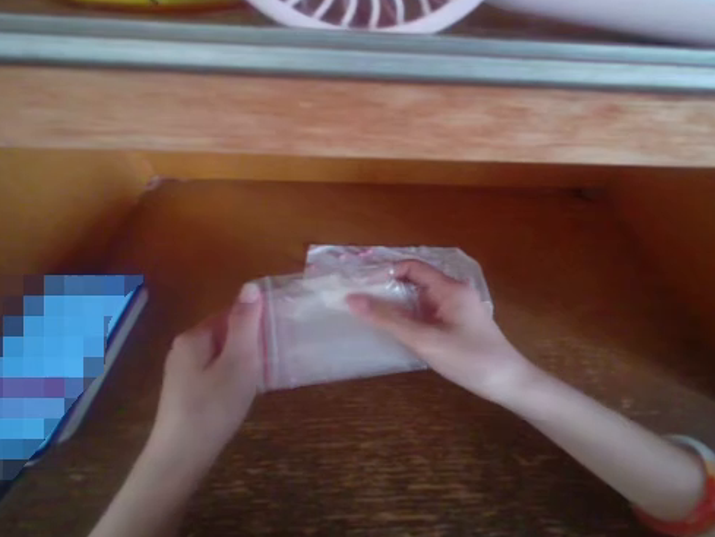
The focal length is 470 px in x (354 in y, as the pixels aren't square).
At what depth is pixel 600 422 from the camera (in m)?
0.269

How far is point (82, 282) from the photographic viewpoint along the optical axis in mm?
369

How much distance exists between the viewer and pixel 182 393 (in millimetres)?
284

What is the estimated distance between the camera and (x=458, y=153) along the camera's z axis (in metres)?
0.102

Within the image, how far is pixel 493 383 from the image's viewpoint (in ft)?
0.892

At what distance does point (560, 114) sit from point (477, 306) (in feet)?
0.705

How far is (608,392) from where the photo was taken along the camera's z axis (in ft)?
1.243

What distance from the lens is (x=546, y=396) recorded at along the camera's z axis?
0.270 meters

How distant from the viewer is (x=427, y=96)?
0.288 feet

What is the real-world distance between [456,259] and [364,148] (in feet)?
1.270

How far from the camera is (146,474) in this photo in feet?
0.865

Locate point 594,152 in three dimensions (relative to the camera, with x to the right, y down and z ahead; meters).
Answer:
(0.056, -0.036, 0.100)

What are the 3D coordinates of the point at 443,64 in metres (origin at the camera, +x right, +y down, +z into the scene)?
(0.017, -0.053, 0.083)

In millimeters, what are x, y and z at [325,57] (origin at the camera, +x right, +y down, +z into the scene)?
(-6, -55, 84)
